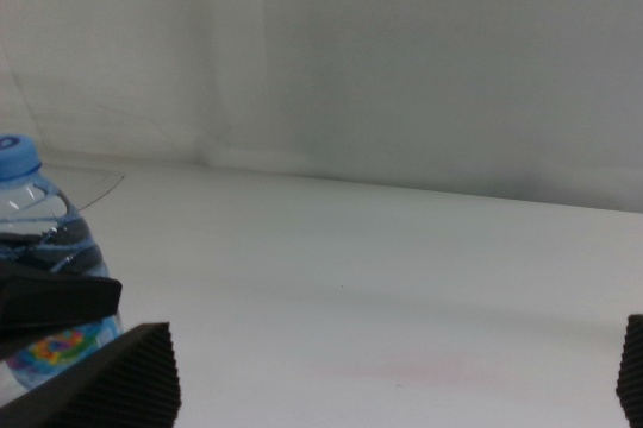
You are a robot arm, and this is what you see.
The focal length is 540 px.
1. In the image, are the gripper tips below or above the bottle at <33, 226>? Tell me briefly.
The gripper tips appear below the bottle at <33, 226> in the image.
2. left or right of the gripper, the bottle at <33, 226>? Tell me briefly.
Hmm, left.
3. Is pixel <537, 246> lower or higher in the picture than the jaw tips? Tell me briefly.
Pixel <537, 246> is higher in the picture.
